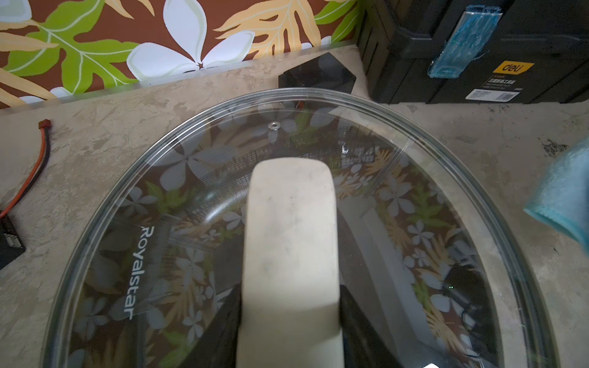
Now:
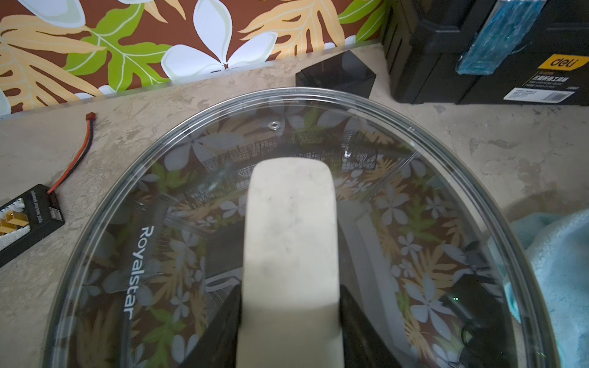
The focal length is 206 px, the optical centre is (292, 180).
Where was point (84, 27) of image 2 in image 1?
[30, 21]
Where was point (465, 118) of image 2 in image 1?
[435, 116]
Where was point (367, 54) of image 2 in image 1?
[343, 55]
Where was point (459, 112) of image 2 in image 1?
[429, 111]
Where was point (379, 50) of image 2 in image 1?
[354, 52]
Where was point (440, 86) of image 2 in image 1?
[413, 87]
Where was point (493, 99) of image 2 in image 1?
[457, 99]
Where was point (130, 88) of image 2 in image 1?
[90, 90]
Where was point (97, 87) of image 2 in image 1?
[48, 90]
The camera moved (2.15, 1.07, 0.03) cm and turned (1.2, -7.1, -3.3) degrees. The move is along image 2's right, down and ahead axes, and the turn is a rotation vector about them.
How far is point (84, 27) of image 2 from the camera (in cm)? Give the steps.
In image 1: (30, 21)
Lens distortion: small, but non-square pixels can throw off triangulation
Estimated depth ≈ 32.4 cm
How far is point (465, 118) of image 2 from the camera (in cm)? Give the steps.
In image 1: (435, 116)
Lens distortion: small
Corrected for the turn = (435, 116) rotated by (-1.2, 7.1, 3.3) degrees = (479, 124)
Shift in x = 479 - 465 = 14 px
Pixels from centre = 479 - 292 = 187 px
Depth = (focal length · move right - pixels from centre · move ahead) / shift = (206 · 2.15 - 187 · 0.03) / 14 = (442.9 - 5.61) / 14 = 437.29 / 14 = 31.2 cm
